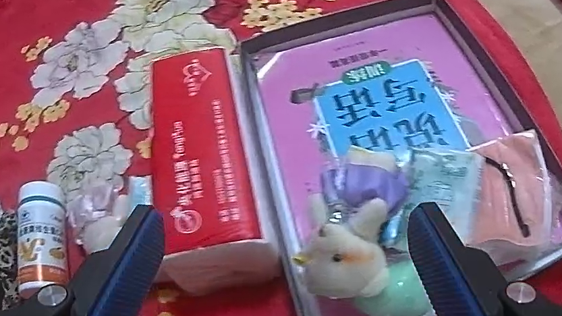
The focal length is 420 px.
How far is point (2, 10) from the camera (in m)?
0.631
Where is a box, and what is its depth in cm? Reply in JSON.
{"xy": [220, 239], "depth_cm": 24.1}
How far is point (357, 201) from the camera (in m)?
0.255
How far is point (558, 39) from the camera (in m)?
0.396
